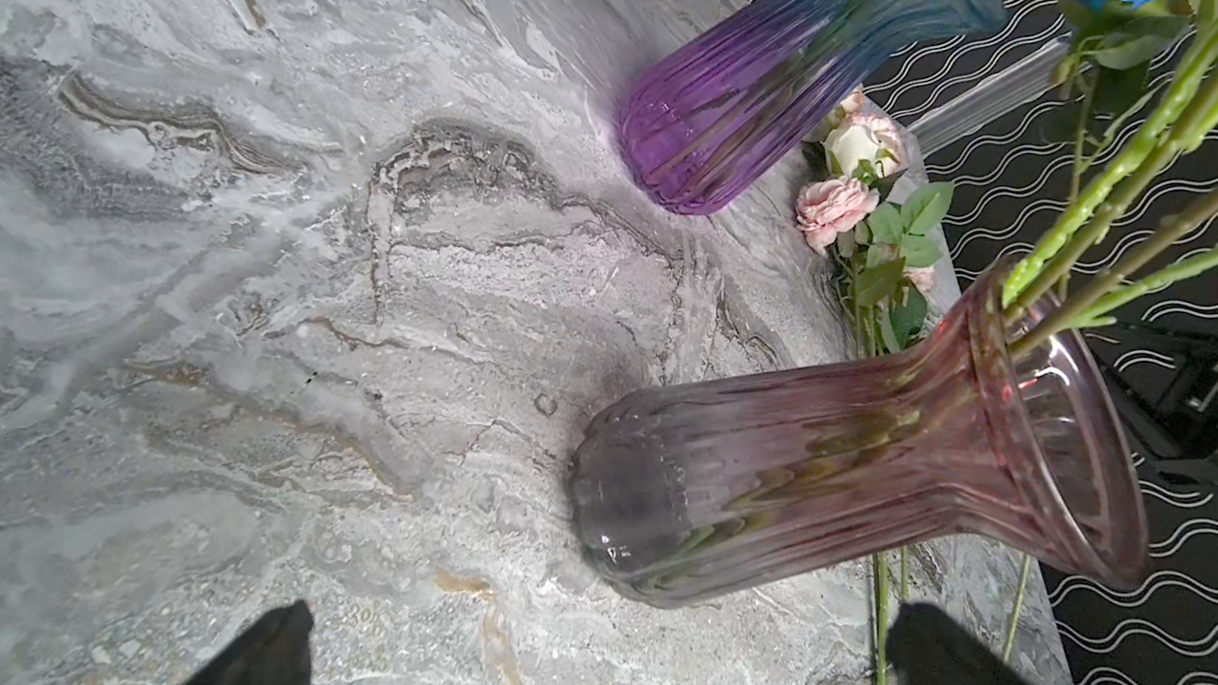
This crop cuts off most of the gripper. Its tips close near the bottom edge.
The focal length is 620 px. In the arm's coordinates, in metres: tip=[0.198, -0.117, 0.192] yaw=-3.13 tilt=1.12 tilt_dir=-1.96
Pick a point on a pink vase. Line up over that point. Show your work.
Pink vase: at (741, 481)
Going straight down, the gripper lands at: (287, 654)
Gap right in the image: about 0.132 m
Gap up in the image: about 0.057 m
Image right, in the arm's axes = (cos(yaw), sin(yaw)) = (cos(-3.13), sin(-3.13)) = (-1.000, -0.012)
Image up, in the arm's axes = (-sin(yaw), cos(yaw)) = (0.012, -1.000)
Move = gap right * image right + gap up * image up = 0.132 * (-1.000, -0.012) + 0.057 * (0.012, -1.000) = (-0.131, -0.059) m
New position = tip + move = (0.198, -0.117) + (-0.131, -0.059) = (0.067, -0.176) m
Length of the move = sqrt((-0.131)^2 + (-0.059)^2) = 0.144 m
Lined up to begin with (within 0.02 m)? 0.144 >= 0.02, so no
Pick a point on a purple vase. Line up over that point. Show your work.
Purple vase: at (741, 94)
Going straight down, the gripper lands at: (287, 654)
Gap right in the image: about 0.175 m
Gap up in the image: about 0.293 m
Image right, in the arm's axes = (cos(yaw), sin(yaw)) = (cos(-3.13), sin(-3.13)) = (-1.000, -0.012)
Image up, in the arm's axes = (-sin(yaw), cos(yaw)) = (0.012, -1.000)
Move = gap right * image right + gap up * image up = 0.175 * (-1.000, -0.012) + 0.293 * (0.012, -1.000) = (-0.171, -0.295) m
New position = tip + move = (0.198, -0.117) + (-0.171, -0.295) = (0.027, -0.412) m
Length of the move = sqrt((-0.171)^2 + (-0.295)^2) = 0.341 m
Lined up to begin with (within 0.02 m)? 0.341 >= 0.02, so no
